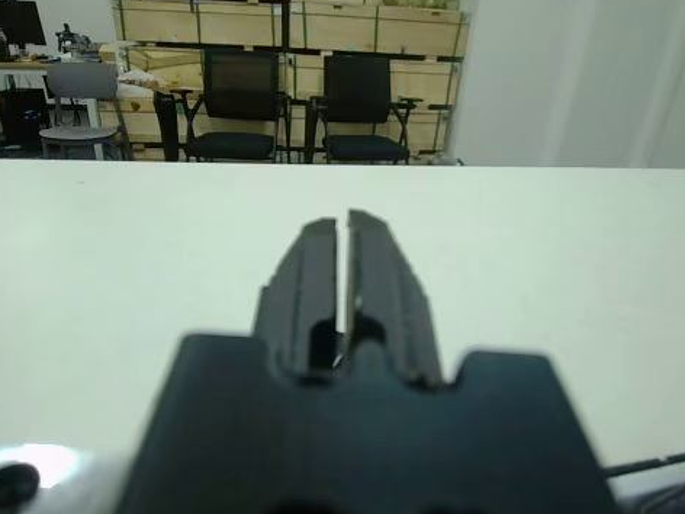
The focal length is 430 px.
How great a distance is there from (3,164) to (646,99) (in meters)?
2.952

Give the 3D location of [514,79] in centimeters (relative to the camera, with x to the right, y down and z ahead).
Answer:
(96.4, -99.8, 241.8)

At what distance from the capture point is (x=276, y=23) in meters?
2.321

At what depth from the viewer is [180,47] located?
242.3 centimetres

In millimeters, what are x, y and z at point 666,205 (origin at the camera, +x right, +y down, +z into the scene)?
(393, -62, 518)

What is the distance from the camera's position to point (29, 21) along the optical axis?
106.70 inches

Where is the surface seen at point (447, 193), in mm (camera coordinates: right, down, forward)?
(126, -76, 515)

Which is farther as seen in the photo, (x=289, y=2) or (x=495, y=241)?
(x=289, y=2)

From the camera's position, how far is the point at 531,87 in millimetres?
2437

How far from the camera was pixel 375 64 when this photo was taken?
226.5 centimetres

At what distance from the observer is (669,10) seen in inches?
87.50

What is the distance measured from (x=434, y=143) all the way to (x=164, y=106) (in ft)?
5.014

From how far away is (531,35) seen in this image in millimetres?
2324

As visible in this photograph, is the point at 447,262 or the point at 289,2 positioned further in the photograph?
the point at 289,2

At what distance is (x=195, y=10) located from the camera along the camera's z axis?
2.317 m

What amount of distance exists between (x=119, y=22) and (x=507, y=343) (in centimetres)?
281.4

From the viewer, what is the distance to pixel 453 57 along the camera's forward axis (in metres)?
2.400

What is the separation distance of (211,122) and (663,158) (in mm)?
2564

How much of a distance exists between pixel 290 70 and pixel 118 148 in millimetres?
1108

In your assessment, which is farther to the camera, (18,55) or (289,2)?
(18,55)

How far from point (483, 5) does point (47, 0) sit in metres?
2.874

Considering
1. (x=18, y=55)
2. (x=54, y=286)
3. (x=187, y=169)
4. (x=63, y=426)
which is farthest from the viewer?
(x=18, y=55)

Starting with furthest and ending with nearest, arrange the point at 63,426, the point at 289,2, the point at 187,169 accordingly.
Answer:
1. the point at 289,2
2. the point at 187,169
3. the point at 63,426
